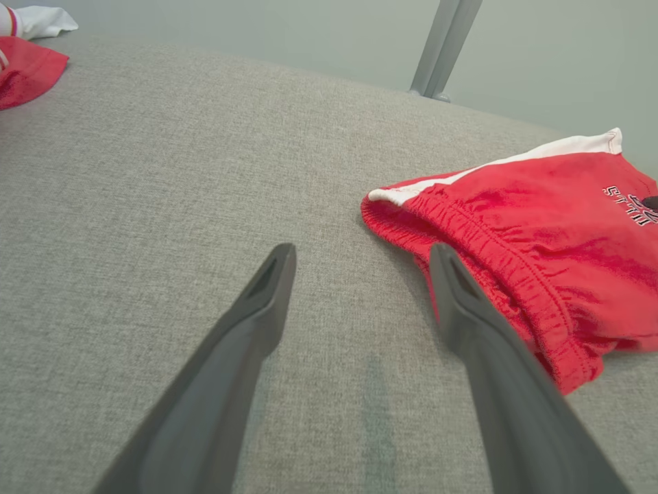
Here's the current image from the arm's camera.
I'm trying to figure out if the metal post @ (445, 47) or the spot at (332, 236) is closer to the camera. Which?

spot at (332, 236)

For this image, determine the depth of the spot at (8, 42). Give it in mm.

239

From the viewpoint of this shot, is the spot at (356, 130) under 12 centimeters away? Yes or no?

No

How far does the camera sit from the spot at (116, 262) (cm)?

16.2

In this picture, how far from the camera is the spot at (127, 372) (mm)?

136

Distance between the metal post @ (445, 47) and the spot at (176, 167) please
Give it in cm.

58.2

